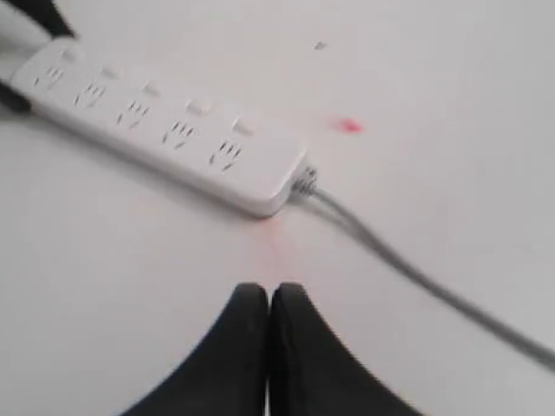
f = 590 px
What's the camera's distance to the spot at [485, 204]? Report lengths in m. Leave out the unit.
0.444
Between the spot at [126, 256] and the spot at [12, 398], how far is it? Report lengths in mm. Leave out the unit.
114
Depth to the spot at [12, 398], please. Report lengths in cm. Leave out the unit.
37.9
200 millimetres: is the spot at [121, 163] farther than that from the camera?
yes
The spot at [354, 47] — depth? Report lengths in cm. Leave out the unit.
53.1
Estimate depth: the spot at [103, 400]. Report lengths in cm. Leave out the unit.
37.7
